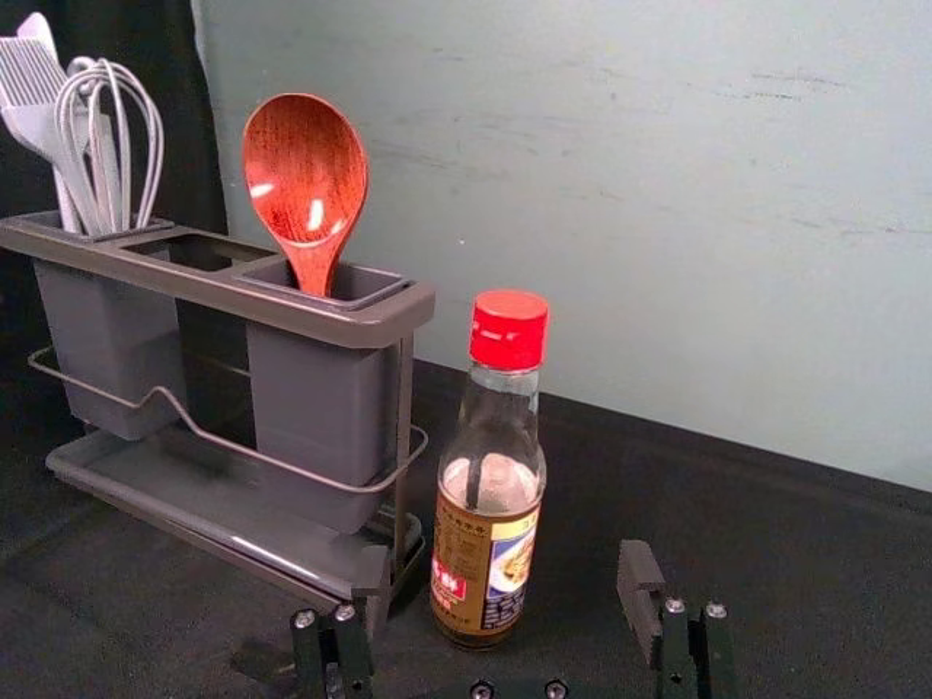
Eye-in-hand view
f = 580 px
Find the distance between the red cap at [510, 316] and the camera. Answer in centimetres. Approximately 21.0 centimetres.
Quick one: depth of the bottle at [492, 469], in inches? Depth: 9.1 inches.
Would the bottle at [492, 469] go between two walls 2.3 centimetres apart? no
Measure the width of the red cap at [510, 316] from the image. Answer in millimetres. I'd say 27 millimetres.
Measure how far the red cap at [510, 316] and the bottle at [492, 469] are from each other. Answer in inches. Roughly 2.5 inches in a straight line.
